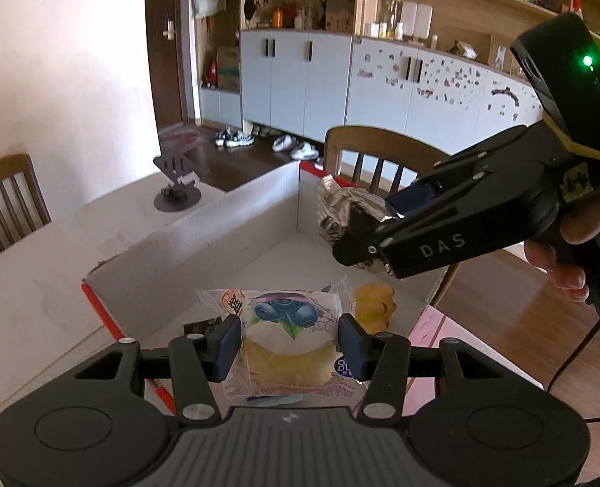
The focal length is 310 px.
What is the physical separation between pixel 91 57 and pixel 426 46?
1.83 meters

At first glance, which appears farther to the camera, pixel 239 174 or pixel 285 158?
pixel 285 158

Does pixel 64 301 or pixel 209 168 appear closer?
pixel 64 301

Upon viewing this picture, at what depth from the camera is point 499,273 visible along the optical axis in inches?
60.12

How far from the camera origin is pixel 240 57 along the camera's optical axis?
7.118 ft

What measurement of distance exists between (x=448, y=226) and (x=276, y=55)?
91.88 inches

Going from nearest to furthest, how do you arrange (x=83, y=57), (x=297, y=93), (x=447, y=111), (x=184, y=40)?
(x=83, y=57) < (x=447, y=111) < (x=297, y=93) < (x=184, y=40)

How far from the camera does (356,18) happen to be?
1495mm

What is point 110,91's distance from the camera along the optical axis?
911 millimetres

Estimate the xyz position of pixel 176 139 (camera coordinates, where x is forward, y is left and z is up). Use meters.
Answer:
(2.620, 1.150, 0.987)

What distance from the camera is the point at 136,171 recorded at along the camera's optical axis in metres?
1.18

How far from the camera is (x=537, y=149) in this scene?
118mm

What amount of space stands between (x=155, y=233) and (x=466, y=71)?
173.8 cm

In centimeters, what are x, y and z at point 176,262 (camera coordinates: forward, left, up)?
(28.4, 12.0, -1.8)

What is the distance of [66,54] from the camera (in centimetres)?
68.0

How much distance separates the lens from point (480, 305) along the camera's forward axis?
4.433 feet

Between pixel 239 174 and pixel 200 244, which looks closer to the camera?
pixel 200 244

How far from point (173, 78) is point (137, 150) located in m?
1.99

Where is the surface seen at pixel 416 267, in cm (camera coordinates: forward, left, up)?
(13.6, -5.4, -1.1)

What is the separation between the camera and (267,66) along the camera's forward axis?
6.804 ft

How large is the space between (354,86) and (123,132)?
140.3 cm

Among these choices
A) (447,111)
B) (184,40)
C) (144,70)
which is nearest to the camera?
(144,70)

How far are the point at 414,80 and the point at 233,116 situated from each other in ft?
5.53
